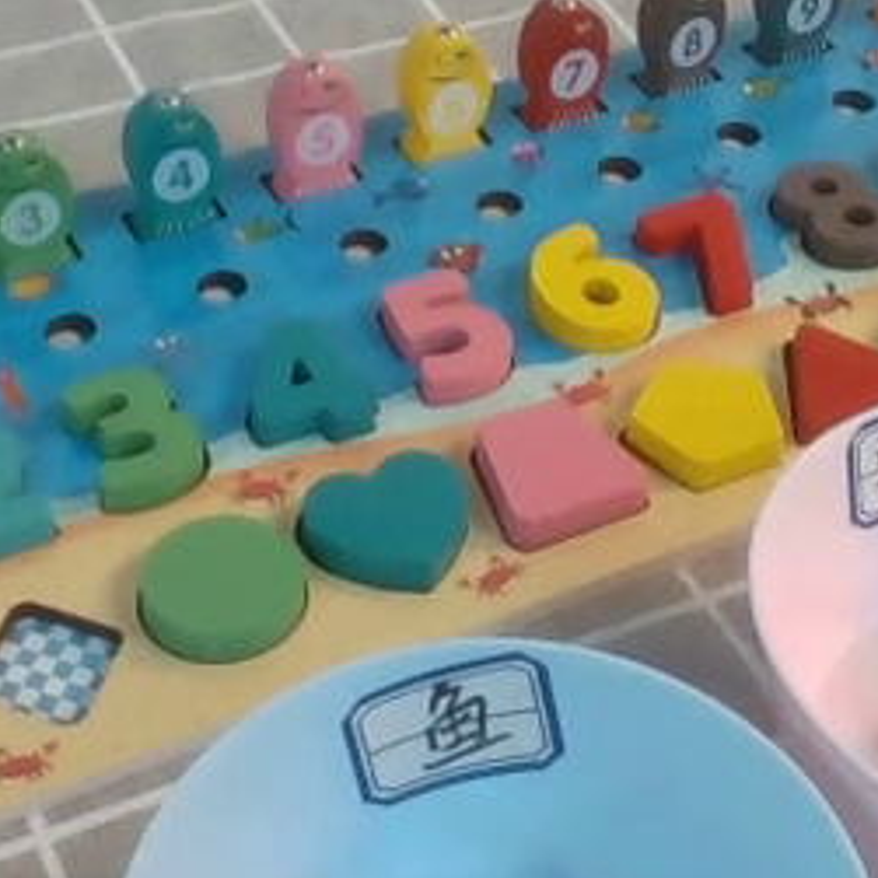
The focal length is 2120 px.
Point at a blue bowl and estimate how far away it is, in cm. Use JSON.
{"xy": [477, 834], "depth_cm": 38.8}
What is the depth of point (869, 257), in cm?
53.3
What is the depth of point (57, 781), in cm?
40.1
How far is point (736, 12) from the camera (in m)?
0.649
